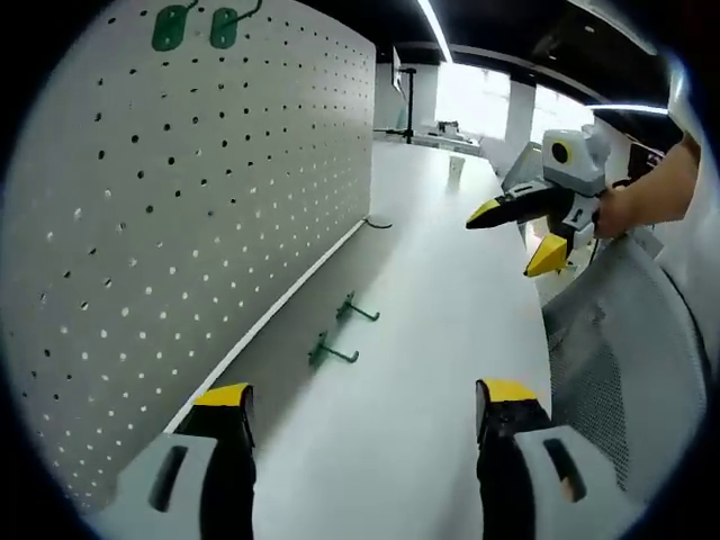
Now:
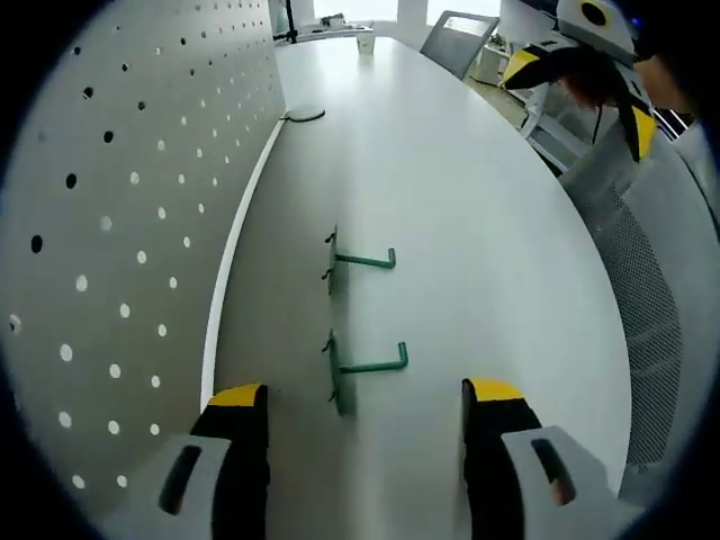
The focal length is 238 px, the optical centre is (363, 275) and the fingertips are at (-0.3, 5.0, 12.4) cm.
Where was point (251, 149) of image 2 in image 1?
[327, 235]
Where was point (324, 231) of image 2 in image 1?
[349, 290]
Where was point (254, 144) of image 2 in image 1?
[336, 233]
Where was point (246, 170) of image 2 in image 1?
[315, 253]
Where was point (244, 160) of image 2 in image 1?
[317, 243]
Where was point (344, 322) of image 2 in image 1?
[336, 332]
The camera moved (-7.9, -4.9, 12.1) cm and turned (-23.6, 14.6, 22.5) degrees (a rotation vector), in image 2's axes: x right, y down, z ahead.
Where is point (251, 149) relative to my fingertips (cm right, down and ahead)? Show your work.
In image 1: (327, 235)
Lens distortion: too large to triangulate
Depth: about 18.3 cm
Right of the camera: about -10.5 cm
Down from the camera: about -11.8 cm
From the fingertips = (right, down, depth) - fingertips = (-10.5, -11.8, 18.3) - (-0.3, 5.0, 12.4) = (-10.2, -16.8, 5.9) cm
Would the fingertips close on that exact spot? no
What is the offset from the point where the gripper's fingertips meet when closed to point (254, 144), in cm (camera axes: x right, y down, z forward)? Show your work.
In image 1: (336, 233)
Lens distortion: too large to triangulate
Depth: about 18.8 cm
Right of the camera: about -10.5 cm
Down from the camera: about -12.6 cm
From the fingertips = (right, down, depth) - fingertips = (-10.5, -12.6, 18.8) - (-0.3, 5.0, 12.4) = (-10.2, -17.6, 6.4) cm
Would the fingertips close on that exact spot? no
